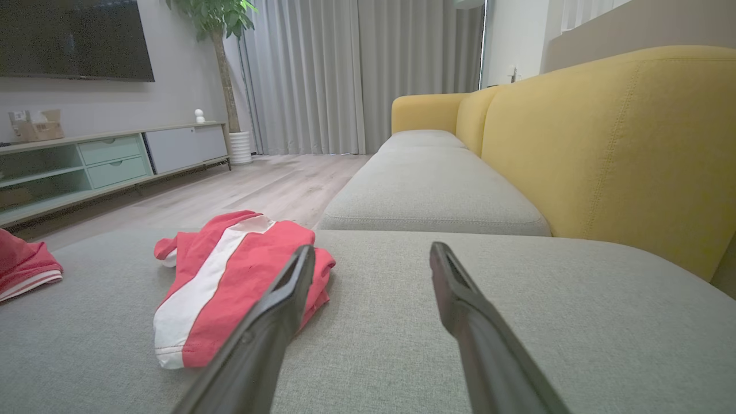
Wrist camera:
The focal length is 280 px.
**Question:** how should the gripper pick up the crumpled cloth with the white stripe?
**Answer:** pinch a raised fold gently and lift it slowly so it doesn't slip out.

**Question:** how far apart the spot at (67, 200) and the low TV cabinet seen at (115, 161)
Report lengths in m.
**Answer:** Between the spot at (67, 200) and the low TV cabinet seen at (115, 161), the distance is 0.40 meters.

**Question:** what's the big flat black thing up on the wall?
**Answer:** a tv

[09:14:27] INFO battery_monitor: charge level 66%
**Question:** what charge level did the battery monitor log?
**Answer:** it logged a charge level of 66%.

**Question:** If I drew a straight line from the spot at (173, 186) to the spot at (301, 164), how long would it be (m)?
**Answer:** The straight-line distance between the spot at (173, 186) and the spot at (301, 164) is 1.27 meters.

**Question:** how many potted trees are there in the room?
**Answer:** there's just one.

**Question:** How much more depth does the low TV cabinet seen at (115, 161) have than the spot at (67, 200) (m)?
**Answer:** Depth-wise, the low TV cabinet seen at (115, 161) exceeds the spot at (67, 200) by 0.26 meters.

